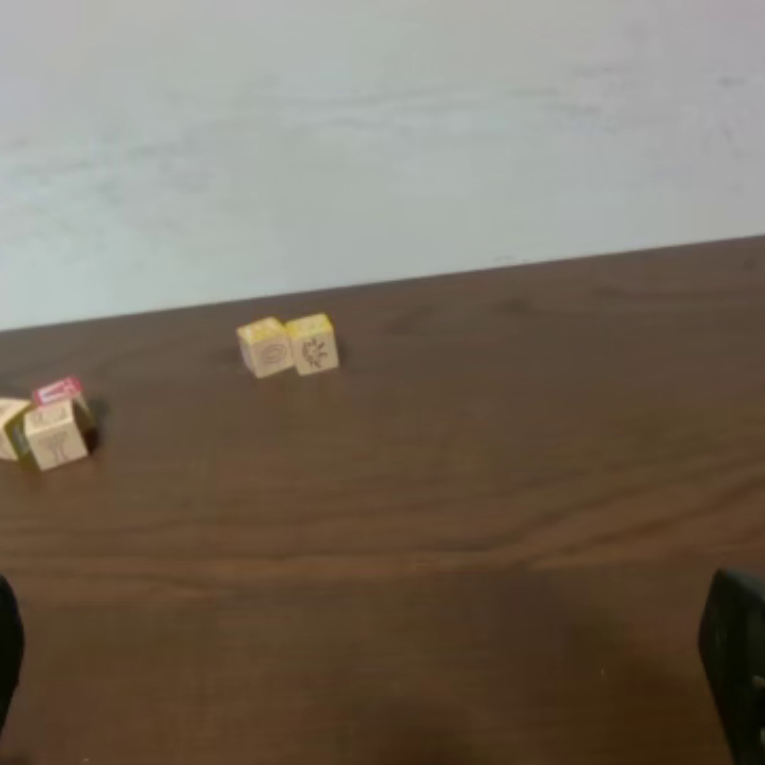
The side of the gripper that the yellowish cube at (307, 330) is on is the left.
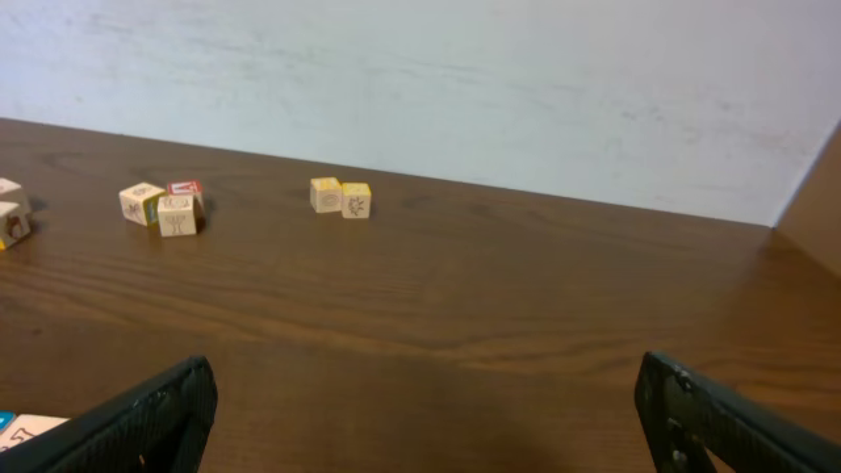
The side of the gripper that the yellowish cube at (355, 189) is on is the left.
